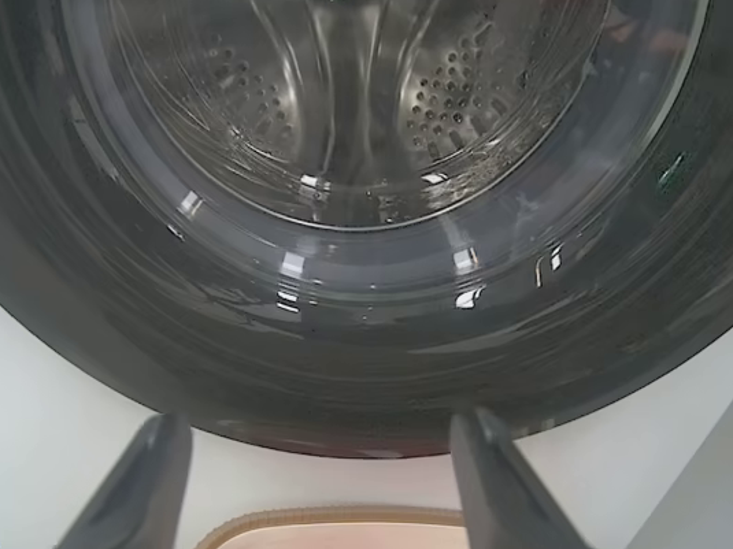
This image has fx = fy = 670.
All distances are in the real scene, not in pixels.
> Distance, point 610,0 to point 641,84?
Roughly 4.8 centimetres
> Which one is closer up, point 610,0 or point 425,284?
Point 610,0
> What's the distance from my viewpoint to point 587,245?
Roughly 42.6 centimetres
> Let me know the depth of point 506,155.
Roughly 43.2 centimetres
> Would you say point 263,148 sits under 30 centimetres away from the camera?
No
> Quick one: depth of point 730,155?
Roughly 38.6 centimetres
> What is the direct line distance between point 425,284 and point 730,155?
Roughly 18.5 centimetres
